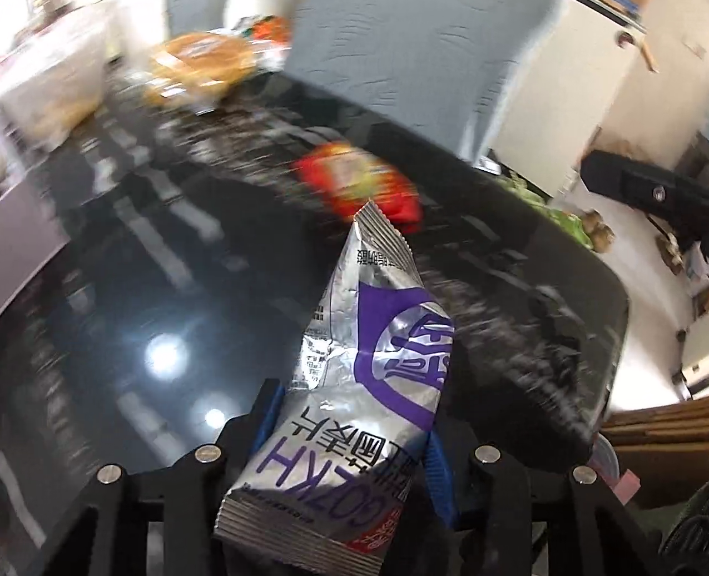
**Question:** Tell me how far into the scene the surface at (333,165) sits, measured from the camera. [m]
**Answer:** Around 0.165m

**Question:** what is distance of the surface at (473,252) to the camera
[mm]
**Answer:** Around 194mm

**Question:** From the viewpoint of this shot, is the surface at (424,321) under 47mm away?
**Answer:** No

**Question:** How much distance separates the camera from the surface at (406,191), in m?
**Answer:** Around 0.176m

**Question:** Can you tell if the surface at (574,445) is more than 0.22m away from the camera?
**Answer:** No

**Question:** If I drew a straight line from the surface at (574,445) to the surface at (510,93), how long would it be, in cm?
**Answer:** Around 44.5cm

